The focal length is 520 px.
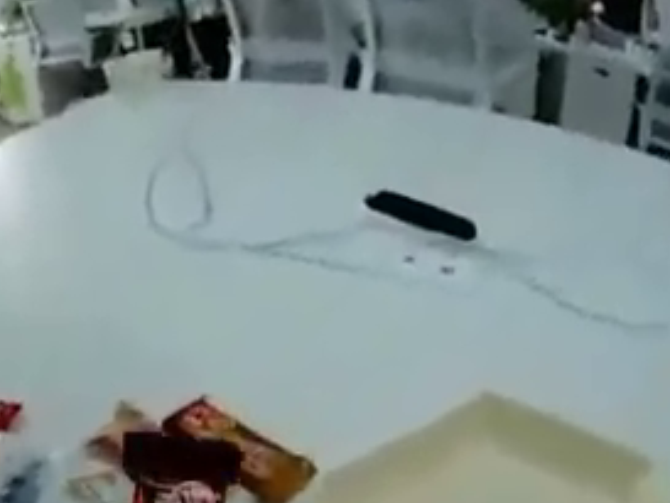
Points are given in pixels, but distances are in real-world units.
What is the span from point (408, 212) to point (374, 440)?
0.269 meters

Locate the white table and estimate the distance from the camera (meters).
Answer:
(111, 295), 0.380 meters

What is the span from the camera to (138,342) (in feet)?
1.104

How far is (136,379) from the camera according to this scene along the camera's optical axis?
305 millimetres

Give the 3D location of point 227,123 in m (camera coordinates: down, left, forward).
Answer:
(-0.198, 0.158, 0.774)

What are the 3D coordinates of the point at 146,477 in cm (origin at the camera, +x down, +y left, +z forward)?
(6.1, 4.9, 12.3)

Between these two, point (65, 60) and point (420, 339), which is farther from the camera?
point (65, 60)

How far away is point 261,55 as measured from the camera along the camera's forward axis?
6.723 ft

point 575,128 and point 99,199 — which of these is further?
point 575,128

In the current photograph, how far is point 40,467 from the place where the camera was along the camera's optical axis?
0.754 feet

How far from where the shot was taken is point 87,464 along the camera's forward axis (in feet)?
0.790

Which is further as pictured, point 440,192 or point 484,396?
point 440,192

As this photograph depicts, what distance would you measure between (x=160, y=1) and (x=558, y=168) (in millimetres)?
3795

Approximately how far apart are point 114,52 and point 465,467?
3895 mm

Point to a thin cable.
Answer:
[200, 209]

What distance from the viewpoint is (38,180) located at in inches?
23.11

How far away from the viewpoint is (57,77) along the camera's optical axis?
129.48 inches

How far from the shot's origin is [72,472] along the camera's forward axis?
9.22 inches

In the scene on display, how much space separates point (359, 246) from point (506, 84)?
160.8 cm
